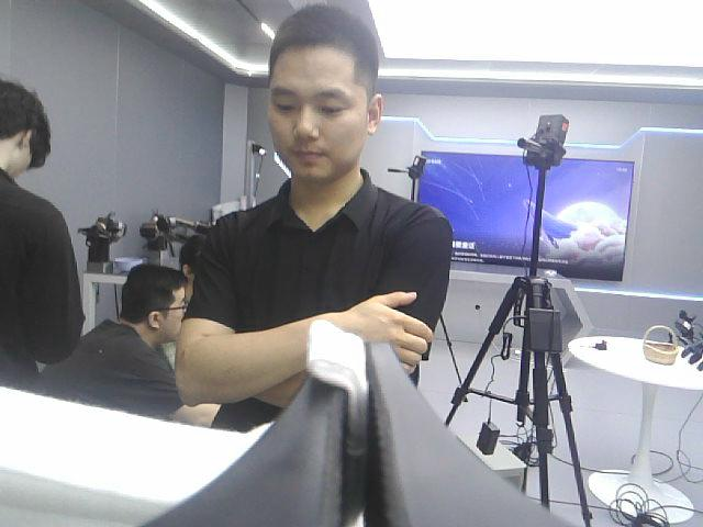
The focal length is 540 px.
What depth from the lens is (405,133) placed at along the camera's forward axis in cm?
397.2

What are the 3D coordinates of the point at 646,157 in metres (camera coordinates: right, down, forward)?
(2.105, -0.573, 3.896)

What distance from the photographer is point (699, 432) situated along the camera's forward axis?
3.108m

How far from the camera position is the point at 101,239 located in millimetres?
2313

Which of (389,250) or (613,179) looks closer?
(389,250)

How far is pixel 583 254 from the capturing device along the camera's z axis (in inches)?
156.40

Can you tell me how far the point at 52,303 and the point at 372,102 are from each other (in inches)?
29.26

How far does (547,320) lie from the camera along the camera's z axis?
1.965 m

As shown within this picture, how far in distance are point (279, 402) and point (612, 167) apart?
151.70 inches

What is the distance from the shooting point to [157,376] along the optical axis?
1.428 meters

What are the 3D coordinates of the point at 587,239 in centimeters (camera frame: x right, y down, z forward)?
(172.0, 1.4, 396.8)

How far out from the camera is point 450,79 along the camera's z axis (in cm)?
370.2

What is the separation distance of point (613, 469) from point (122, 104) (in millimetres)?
3065

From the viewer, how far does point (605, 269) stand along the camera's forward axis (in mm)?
3954

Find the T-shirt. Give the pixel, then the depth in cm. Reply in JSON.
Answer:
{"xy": [335, 357], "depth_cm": 10.8}

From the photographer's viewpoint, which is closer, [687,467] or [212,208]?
[687,467]

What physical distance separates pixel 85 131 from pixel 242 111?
4.715ft

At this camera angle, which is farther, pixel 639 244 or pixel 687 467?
pixel 639 244
